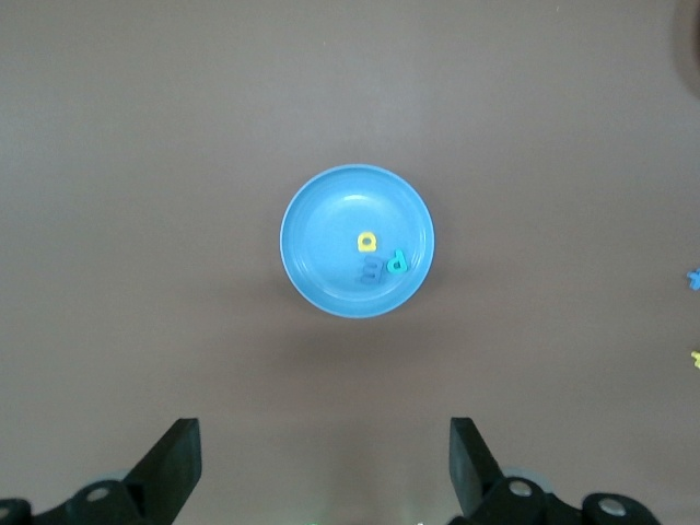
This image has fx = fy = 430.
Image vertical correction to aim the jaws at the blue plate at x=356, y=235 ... Up.
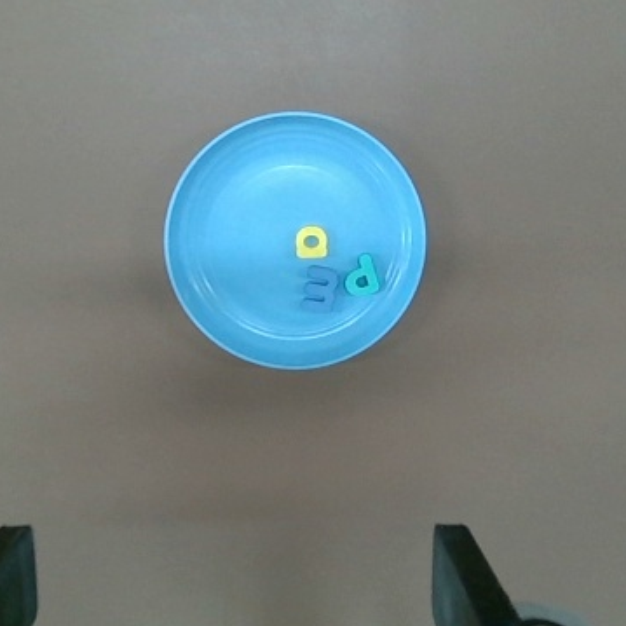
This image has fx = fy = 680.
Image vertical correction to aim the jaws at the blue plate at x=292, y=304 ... Up.
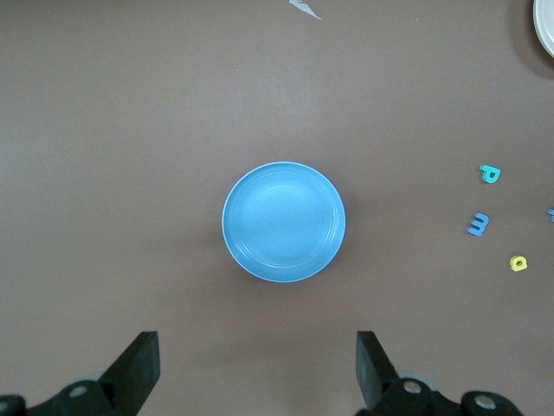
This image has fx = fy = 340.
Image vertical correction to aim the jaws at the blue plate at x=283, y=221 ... Up.
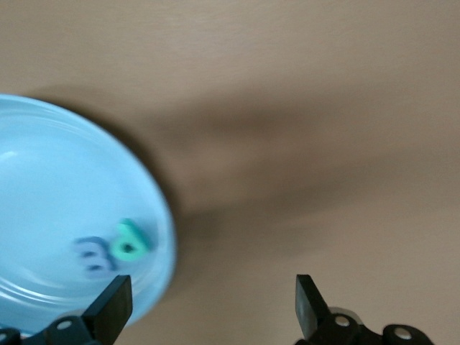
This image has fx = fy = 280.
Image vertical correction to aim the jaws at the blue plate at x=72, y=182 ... Up.
